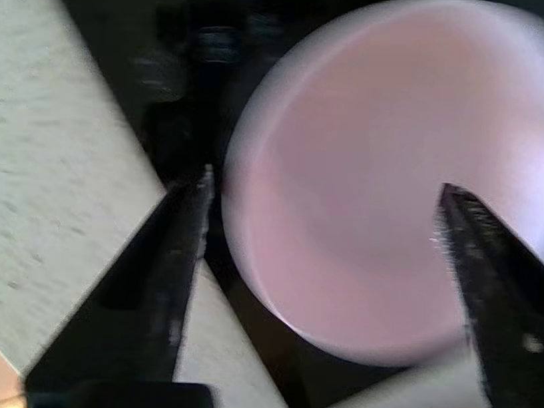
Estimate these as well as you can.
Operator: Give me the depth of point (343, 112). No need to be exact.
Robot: ~0.17 meters
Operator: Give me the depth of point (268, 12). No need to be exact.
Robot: ~0.17 meters
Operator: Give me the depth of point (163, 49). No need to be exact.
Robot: ~0.17 meters
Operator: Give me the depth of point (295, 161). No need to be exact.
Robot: ~0.17 meters
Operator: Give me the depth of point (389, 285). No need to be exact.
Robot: ~0.19 meters
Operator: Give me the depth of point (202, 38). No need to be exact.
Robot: ~0.17 meters
